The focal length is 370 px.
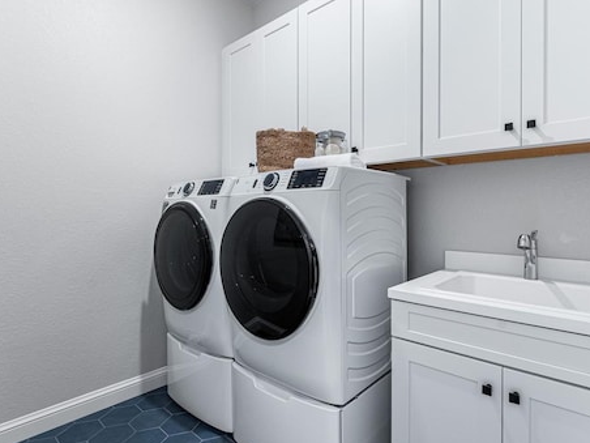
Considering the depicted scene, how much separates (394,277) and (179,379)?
1361 mm

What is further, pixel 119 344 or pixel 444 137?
pixel 119 344

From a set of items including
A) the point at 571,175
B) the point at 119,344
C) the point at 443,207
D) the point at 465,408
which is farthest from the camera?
the point at 119,344

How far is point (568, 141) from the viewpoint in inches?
47.3

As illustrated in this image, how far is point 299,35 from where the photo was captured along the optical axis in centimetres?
214

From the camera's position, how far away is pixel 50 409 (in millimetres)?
2099

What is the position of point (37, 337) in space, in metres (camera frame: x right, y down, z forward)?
(-1.33, 0.60, 2.06)

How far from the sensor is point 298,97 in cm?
217

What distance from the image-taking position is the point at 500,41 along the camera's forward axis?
1.34 m

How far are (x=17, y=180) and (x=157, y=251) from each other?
2.45ft

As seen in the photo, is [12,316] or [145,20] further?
[145,20]

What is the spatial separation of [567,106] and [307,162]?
3.39 ft

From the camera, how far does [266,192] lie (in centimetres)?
164

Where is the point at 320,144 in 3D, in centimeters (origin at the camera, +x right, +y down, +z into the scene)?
(14, -40, 192)

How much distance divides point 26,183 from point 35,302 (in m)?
0.62

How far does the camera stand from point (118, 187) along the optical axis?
2.33 meters

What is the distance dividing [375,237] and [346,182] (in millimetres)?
322

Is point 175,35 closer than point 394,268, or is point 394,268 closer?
point 394,268

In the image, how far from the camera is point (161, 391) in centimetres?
248

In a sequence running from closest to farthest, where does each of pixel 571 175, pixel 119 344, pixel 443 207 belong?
1. pixel 571 175
2. pixel 443 207
3. pixel 119 344

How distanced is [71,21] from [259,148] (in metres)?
1.28

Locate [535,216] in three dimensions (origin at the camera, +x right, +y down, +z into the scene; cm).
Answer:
(109, -2, 157)

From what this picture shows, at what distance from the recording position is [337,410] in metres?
1.42
